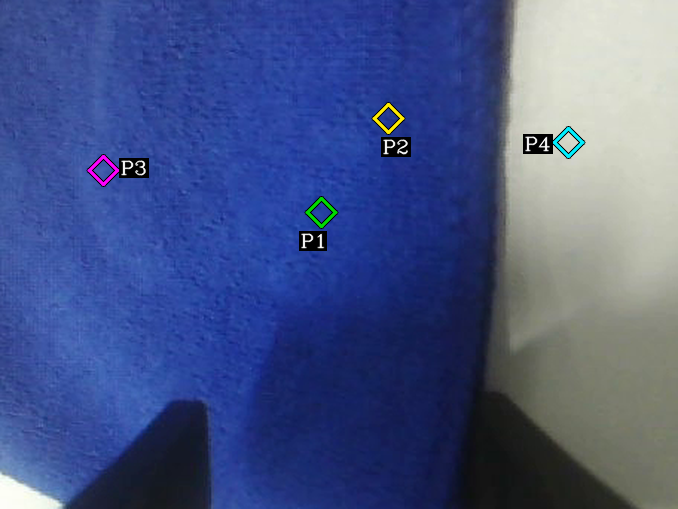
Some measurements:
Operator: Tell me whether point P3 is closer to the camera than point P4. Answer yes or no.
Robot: no
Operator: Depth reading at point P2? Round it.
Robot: It's 0.12 m away.
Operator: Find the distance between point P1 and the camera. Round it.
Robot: 0.13 m.
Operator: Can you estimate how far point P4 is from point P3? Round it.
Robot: That's roughly 0.08 m.
